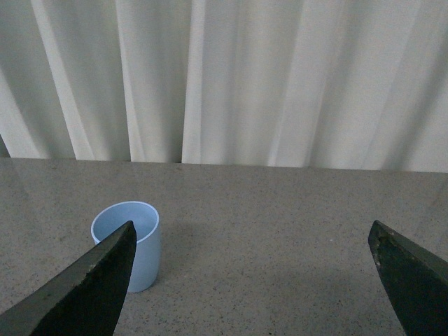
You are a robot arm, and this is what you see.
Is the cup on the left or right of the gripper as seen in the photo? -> left
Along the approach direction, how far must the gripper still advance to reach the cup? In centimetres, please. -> 21.9
